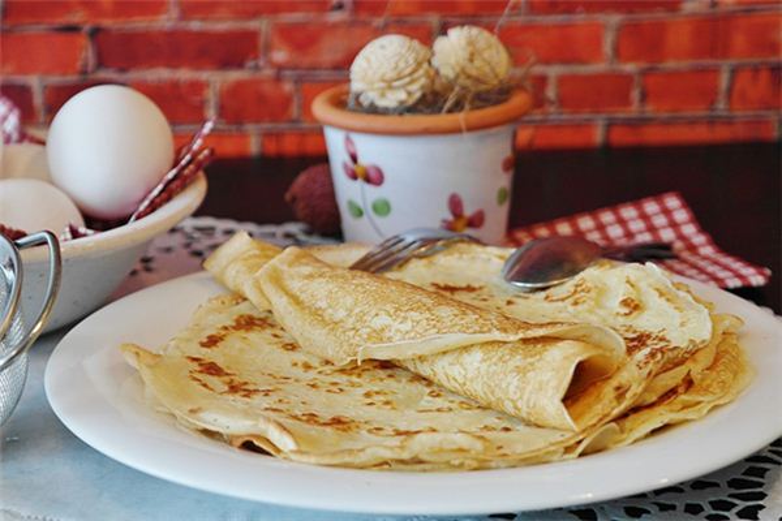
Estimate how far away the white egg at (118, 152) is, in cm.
65.9
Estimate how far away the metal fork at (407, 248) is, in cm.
65.6
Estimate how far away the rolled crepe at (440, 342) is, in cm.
54.6
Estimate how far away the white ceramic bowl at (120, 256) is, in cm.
62.1
